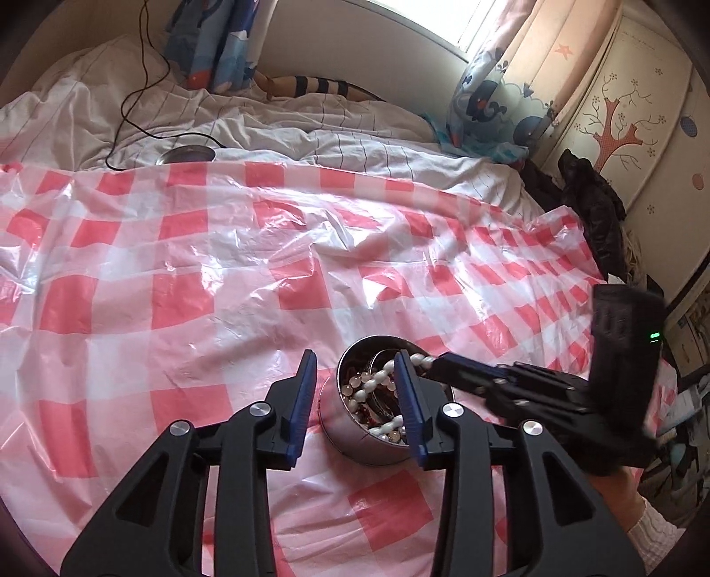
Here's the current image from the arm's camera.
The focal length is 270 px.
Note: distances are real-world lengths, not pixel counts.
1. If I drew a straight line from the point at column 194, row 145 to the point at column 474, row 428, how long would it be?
50.2 centimetres
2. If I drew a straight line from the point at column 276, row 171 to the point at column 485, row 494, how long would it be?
41.0 centimetres
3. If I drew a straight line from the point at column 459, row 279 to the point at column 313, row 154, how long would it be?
37.0 centimetres
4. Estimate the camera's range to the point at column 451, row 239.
44.9 centimetres
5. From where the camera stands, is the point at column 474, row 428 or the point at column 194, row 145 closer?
The point at column 474, row 428
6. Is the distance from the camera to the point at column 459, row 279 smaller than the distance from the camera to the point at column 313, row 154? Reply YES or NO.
YES
